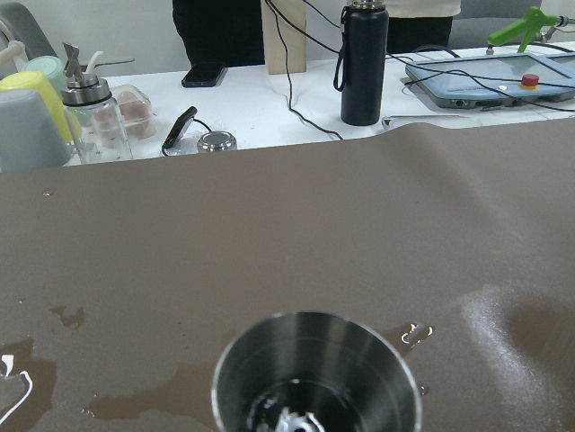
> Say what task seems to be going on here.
Possibly handling or pouring liquid
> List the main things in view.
Metal cup, dark bottle, phone, glass dispenser, control pendant with red button, cables, puddles
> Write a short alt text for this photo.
A metal cup stands on a wet brown surface, with a cluttered white table behind it.
> What's the range from the camera to the steel cup at <315, 382> (centimeters)?
21.3 centimeters
> Where along the depth axis is the surface at <286, 53>, counting from the camera (centimeters)?
98.3 centimeters
> For the surface at <161, 145> and the surface at <220, 157>, how much farther from the camera is the first (centimeters)?
27.0 centimeters
